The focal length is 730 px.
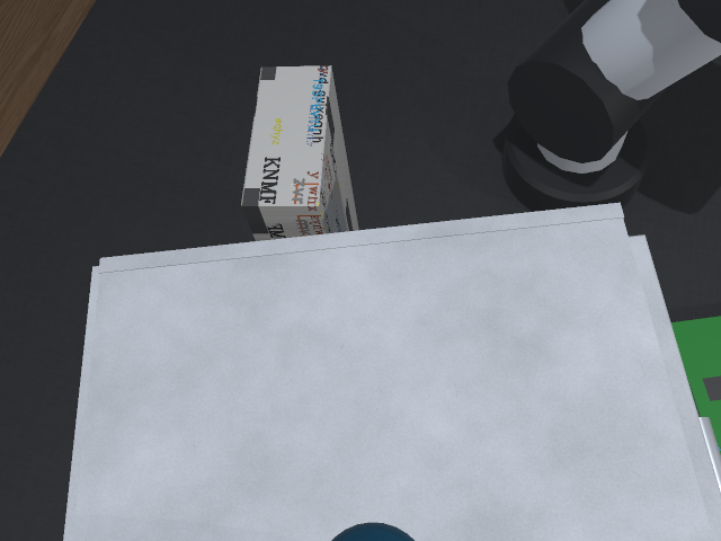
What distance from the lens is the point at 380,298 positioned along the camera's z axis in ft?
1.090

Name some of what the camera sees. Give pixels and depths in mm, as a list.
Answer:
- box [297, 158]: 365 mm

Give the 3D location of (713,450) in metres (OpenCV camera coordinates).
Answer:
(0.179, 0.091, 0.370)

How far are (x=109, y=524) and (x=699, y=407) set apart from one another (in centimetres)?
34.7

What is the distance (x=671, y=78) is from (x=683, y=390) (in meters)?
0.190

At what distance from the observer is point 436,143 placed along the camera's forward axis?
58.6 cm

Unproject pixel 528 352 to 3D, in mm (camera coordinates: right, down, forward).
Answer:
(73, 35, 315)

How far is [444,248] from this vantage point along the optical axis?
0.341 m

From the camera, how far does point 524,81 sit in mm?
462

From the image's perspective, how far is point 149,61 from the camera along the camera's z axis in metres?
0.653

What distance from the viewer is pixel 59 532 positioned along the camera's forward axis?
0.471 meters

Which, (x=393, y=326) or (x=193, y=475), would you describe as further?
(x=393, y=326)

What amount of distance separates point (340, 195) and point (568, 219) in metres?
0.145

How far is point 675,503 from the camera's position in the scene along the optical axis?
28.2cm

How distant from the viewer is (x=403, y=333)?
323 mm

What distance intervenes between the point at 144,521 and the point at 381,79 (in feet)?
1.420

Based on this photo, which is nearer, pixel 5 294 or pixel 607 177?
pixel 607 177

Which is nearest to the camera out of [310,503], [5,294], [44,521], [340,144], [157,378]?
[310,503]
